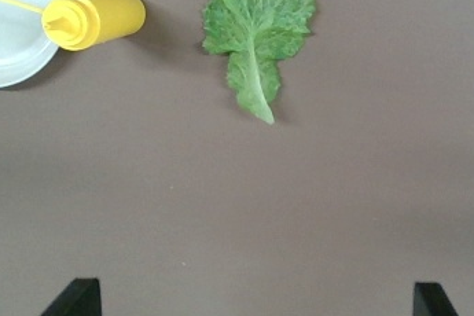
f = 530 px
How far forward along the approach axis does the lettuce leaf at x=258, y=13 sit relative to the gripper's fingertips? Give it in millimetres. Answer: Roughly 413mm.
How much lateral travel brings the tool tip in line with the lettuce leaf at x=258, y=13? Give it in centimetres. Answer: 2.6cm left.
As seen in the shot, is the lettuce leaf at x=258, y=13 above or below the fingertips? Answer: Above.
